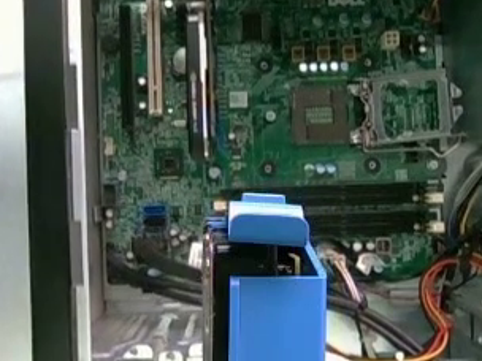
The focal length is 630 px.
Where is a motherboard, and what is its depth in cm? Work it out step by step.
Pixel: (287, 83)
Edges: (101, 101), (451, 127)
Span in the image = sqrt((451 - 101)^2 + (127 - 101)^2) = 351 px
Real span ≈ 24.7 cm
Distance = focal length * real span / span in the image = 630 * 24.7 / 351 = 44.3 cm
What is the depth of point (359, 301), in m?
0.39
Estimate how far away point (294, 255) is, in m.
0.14
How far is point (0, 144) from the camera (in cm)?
47.4
